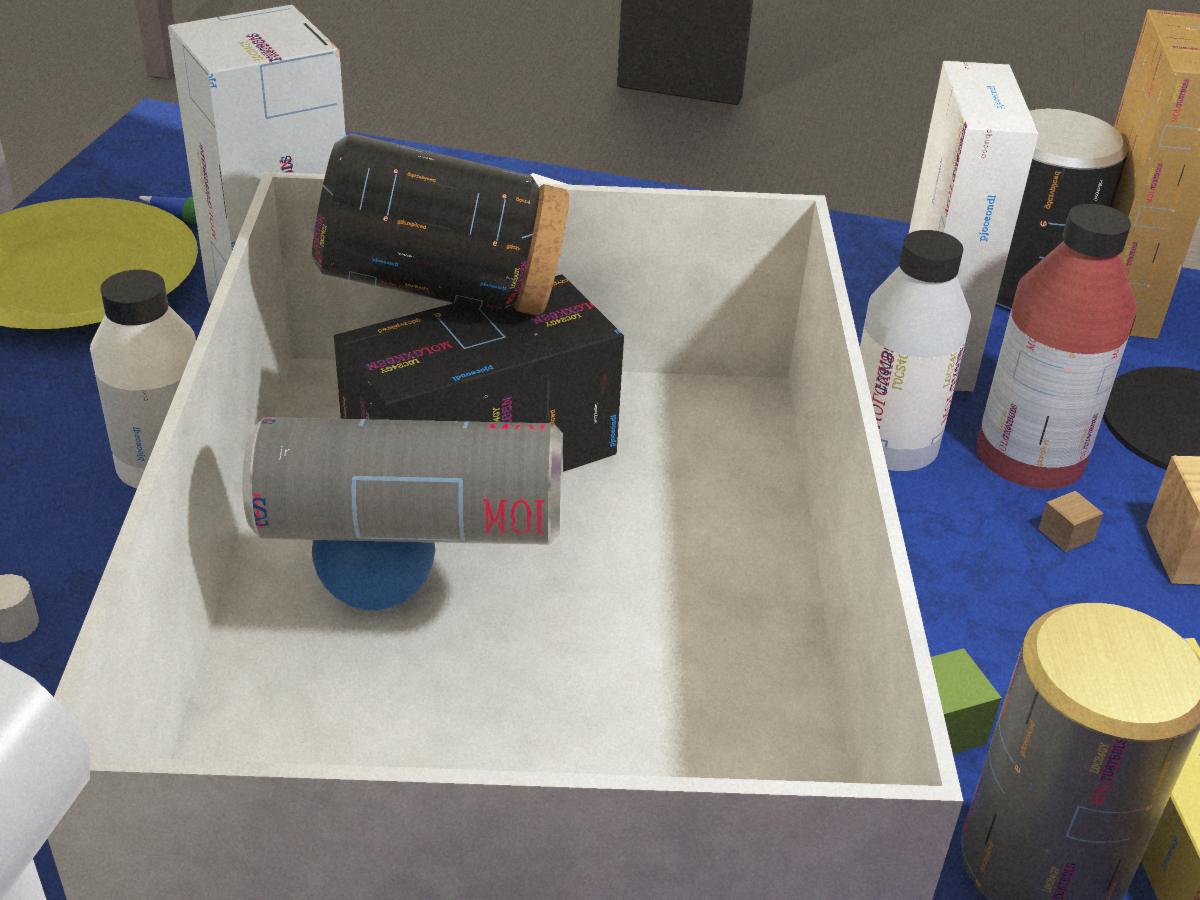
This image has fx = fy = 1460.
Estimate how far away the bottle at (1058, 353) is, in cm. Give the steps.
Actual span ≈ 15.5 cm
Edges: (1018, 484), (1105, 206)
Apparent span = √((1105 − 1018)² + (484 − 206)²) = 291 px
Depth = focal length × actual span / apparent span = 1460 × 15.5 / 291 = 77.8 cm
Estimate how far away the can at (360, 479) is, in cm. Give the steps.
Actual span ≈ 13.3 cm
Edges: (243, 477), (562, 484)
Apparent span = √((562 − 243)² + (484 − 477)²) = 319 px
Depth = focal length × actual span / apparent span = 1460 × 13.3 / 319 = 60.9 cm
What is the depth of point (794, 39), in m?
2.91
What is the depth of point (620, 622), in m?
0.69
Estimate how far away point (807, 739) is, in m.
0.64
